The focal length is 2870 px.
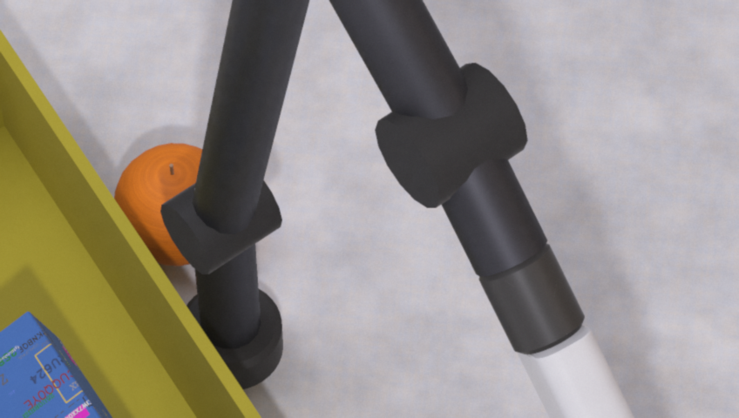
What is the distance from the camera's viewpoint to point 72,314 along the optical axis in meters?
1.947

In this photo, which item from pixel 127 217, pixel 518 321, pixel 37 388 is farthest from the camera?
pixel 127 217

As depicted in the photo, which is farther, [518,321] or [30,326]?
[30,326]

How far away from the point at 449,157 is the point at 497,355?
54.0 centimetres

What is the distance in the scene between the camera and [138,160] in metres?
1.935

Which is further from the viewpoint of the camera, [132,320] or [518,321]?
[132,320]

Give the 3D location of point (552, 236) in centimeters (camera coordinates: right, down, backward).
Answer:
(12.7, 1.9, -198.3)

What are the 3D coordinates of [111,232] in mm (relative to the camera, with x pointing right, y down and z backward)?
(-168, 15, -1872)

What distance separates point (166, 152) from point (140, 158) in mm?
18

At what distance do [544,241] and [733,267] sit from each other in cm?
55.1

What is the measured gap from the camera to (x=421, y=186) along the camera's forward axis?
142.9 cm

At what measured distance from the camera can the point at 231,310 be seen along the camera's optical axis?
185.3 centimetres

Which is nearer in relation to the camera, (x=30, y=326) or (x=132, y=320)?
(x=30, y=326)

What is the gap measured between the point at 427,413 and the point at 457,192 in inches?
19.86

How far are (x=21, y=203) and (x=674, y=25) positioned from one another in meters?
0.486

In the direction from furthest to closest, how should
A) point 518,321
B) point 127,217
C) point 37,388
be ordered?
point 127,217 > point 37,388 > point 518,321

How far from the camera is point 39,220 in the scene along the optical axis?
1987mm

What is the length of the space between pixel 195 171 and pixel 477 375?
0.766 feet

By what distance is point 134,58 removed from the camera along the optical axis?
6.769 ft

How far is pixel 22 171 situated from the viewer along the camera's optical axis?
2.008m

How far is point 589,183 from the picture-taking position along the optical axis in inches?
78.96

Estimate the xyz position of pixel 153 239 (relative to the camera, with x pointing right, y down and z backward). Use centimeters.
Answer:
(-14.4, 2.1, -191.9)

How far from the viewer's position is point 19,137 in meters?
1.998
